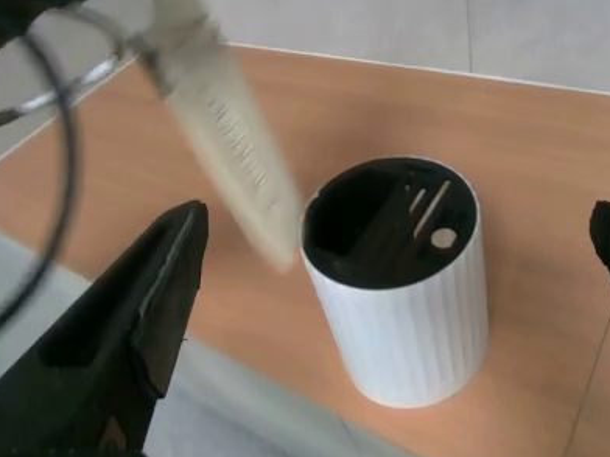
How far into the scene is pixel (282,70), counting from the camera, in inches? About 41.2 in.
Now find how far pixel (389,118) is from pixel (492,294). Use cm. About 40.7 cm.
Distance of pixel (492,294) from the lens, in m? About 0.567 m.
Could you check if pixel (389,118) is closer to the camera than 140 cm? Yes.
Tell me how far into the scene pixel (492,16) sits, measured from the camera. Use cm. About 72.8 cm.
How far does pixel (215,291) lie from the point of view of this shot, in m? About 0.701 m.
